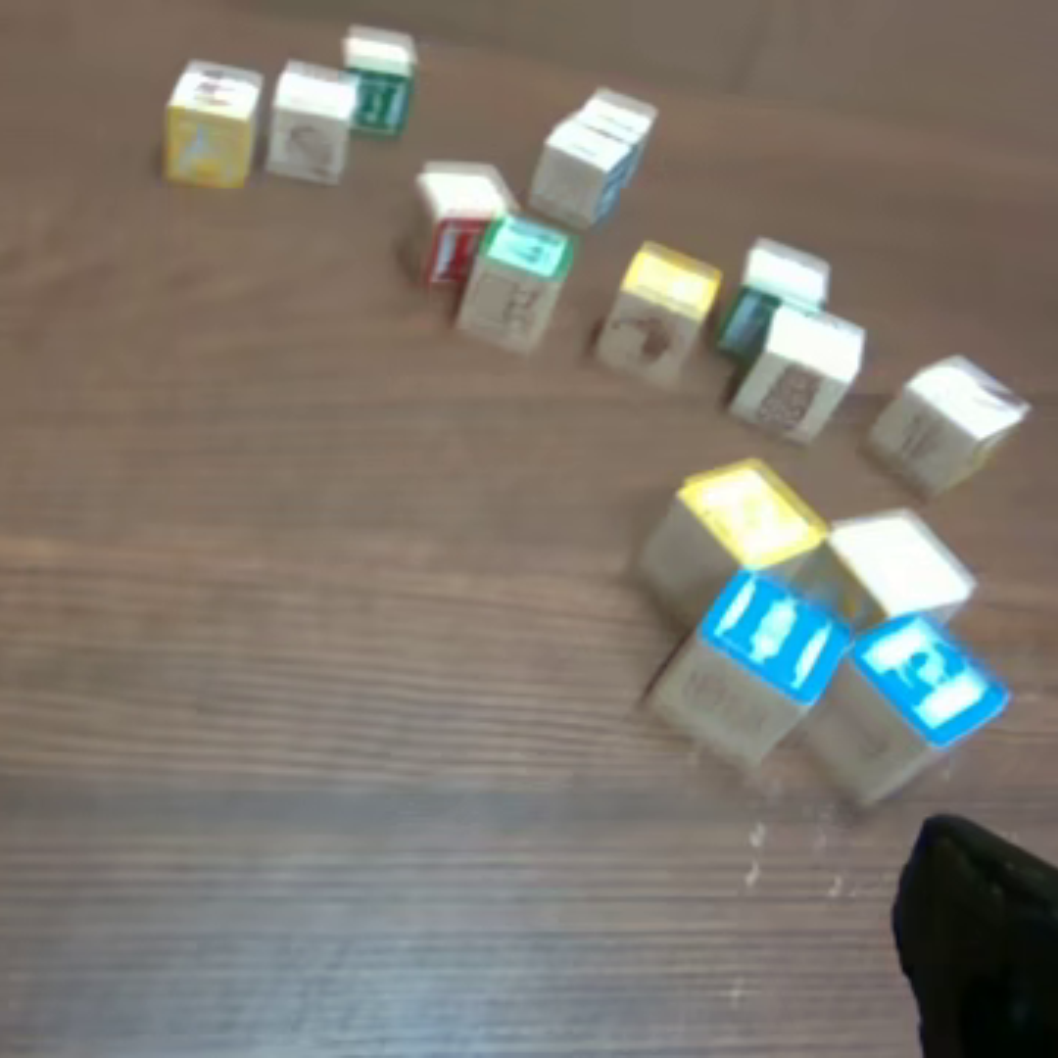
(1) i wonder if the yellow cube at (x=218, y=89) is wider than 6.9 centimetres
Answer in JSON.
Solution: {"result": false}
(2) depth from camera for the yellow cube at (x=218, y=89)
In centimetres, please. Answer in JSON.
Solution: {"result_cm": 36}
